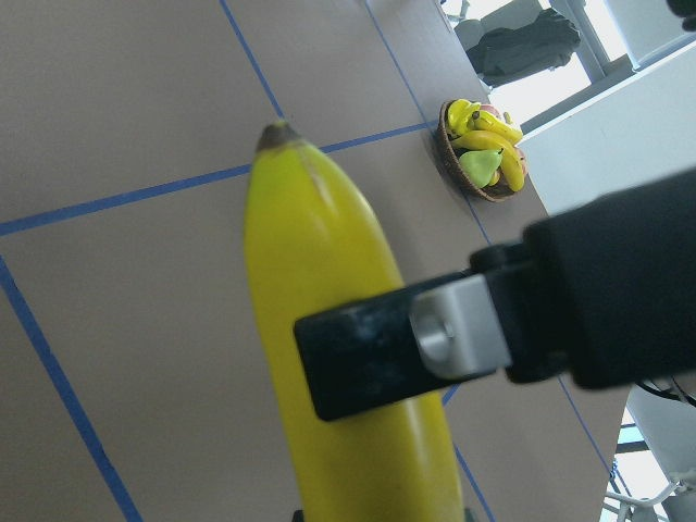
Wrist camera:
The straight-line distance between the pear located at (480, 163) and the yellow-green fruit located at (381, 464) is 902 mm.
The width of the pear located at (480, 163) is 65 mm.
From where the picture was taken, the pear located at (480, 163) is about 962 mm away.
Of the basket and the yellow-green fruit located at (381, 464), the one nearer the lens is the yellow-green fruit.
